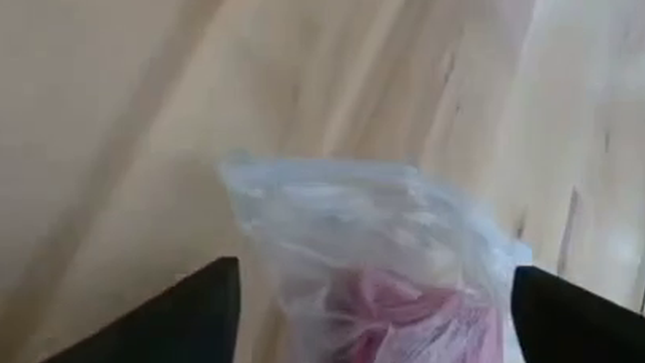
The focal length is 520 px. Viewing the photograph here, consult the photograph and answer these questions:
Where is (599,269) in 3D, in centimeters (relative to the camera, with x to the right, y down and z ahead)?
(17.4, 5.6, 31.9)

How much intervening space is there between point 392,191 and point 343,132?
0.025 m

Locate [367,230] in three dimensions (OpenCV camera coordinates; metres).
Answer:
(0.013, 0.014, 0.147)

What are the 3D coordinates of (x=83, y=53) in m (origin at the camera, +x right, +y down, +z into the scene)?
(-0.045, -0.024, 0.099)

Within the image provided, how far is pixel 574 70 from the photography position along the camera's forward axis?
0.287 m

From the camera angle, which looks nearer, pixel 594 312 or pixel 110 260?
pixel 594 312

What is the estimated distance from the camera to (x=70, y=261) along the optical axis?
0.097 metres

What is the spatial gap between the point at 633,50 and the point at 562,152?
15.7 cm

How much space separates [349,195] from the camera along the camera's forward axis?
0.475 ft

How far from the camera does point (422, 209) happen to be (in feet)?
0.553

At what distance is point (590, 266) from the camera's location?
0.305 meters

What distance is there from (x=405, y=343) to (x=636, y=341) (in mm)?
88

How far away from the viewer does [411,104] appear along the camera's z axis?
176 millimetres

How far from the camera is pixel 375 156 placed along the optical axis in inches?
6.36

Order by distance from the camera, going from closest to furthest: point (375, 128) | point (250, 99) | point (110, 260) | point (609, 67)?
point (110, 260) < point (250, 99) < point (375, 128) < point (609, 67)

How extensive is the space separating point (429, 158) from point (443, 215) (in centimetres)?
2.1

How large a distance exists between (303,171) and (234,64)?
32 mm

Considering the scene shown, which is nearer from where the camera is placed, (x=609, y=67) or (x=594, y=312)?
(x=594, y=312)

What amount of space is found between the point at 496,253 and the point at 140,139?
0.157m

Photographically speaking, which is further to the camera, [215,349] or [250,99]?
[250,99]

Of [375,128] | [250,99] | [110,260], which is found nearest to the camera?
[110,260]

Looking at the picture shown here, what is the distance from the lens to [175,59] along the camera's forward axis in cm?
11.3

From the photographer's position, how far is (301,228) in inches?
5.27
